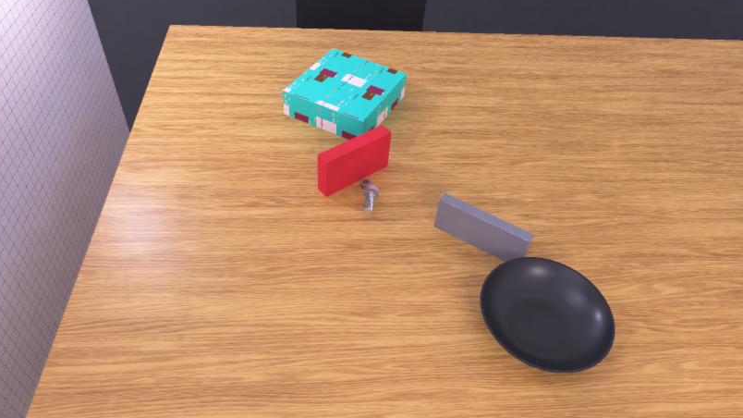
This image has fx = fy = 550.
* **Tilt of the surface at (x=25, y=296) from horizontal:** 90 deg
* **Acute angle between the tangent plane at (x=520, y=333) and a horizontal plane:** 0 deg
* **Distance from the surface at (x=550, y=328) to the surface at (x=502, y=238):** 5.1 in
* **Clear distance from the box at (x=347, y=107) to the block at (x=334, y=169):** 1.7 in
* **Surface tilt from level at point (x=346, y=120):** 89 deg
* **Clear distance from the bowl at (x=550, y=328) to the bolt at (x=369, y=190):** 7.6 in
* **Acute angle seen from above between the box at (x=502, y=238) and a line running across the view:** 32 deg
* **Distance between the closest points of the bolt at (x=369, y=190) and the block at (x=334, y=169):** 1.1 in
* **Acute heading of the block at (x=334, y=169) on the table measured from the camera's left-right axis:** 39 deg
